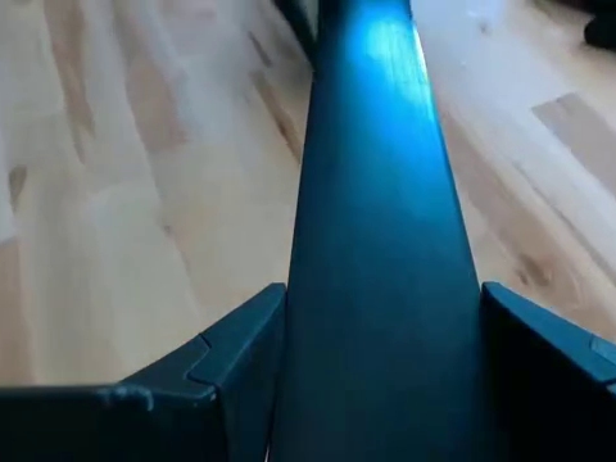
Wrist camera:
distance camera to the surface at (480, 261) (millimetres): 240
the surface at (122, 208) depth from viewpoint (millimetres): 275
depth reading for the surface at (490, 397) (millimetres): 78
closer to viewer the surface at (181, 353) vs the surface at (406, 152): surface at (181, 353)
